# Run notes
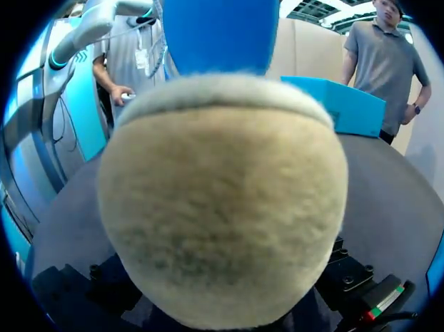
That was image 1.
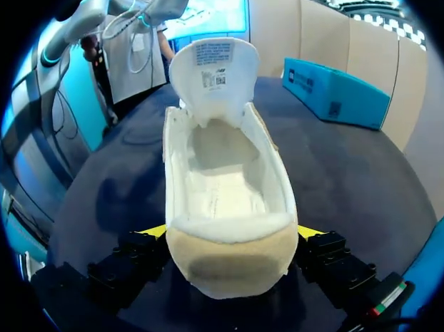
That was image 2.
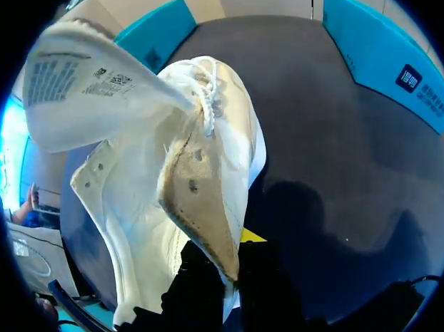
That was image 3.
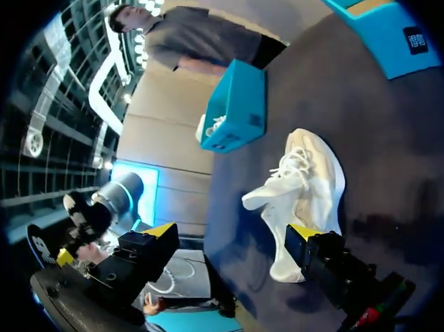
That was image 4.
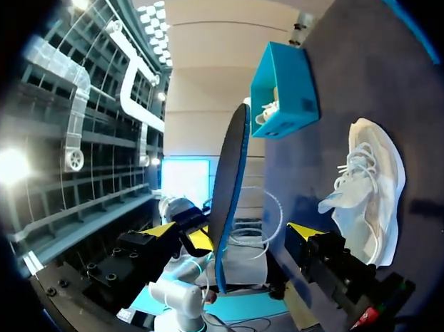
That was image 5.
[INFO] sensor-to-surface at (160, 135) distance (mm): 6172
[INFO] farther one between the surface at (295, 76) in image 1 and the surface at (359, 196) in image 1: surface at (295, 76) in image 1
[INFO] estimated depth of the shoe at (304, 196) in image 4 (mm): 180
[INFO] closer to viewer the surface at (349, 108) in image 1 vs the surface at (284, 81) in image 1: surface at (349, 108) in image 1
